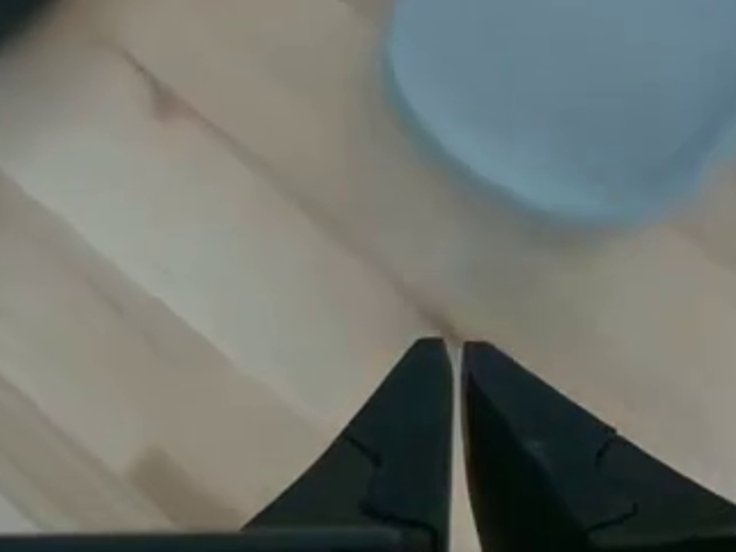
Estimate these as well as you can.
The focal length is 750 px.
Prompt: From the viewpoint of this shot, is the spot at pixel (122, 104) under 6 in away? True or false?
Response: false

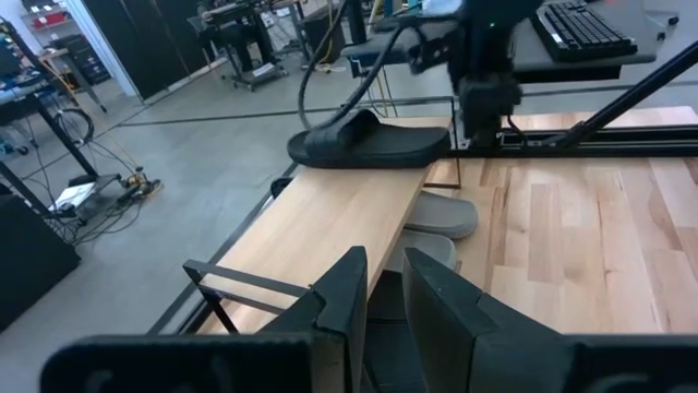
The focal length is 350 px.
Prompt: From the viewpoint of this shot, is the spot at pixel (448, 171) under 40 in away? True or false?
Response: true

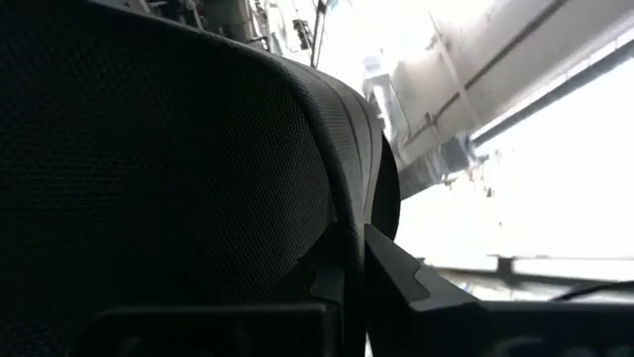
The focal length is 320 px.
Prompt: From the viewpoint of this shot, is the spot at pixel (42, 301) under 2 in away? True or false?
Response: false

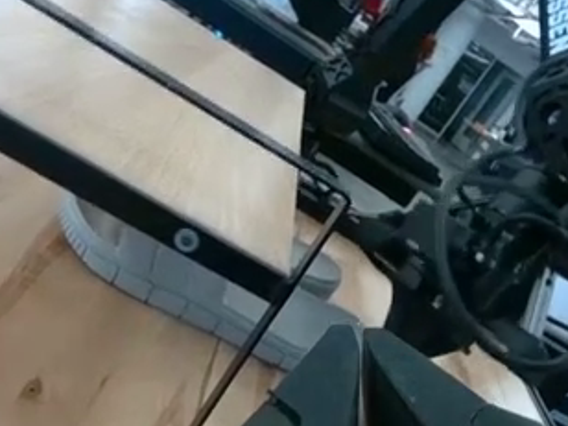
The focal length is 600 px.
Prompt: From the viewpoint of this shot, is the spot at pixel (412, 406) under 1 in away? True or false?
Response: false

